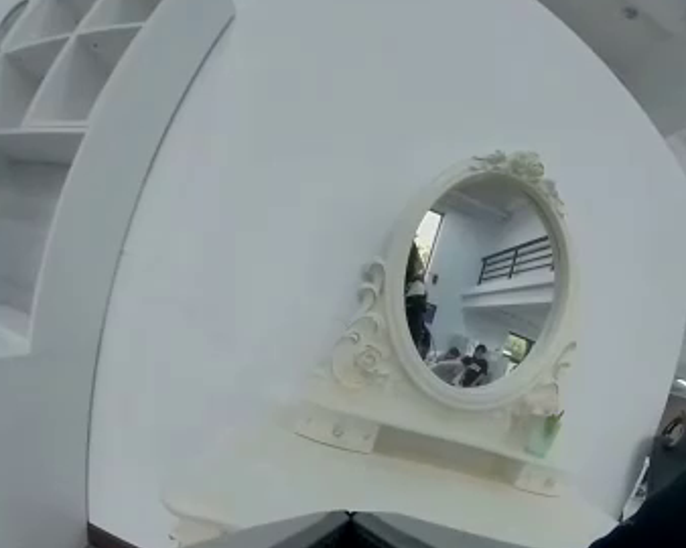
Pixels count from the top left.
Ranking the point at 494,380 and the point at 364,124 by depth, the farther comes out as the point at 364,124.
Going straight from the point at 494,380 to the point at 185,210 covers ninety centimetres.
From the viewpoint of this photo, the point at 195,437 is sixty-eight centimetres away.
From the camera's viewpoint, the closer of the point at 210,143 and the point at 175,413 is the point at 175,413.
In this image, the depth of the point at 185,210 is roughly seventy-eight centimetres.
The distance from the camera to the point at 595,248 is seventy-two centimetres.
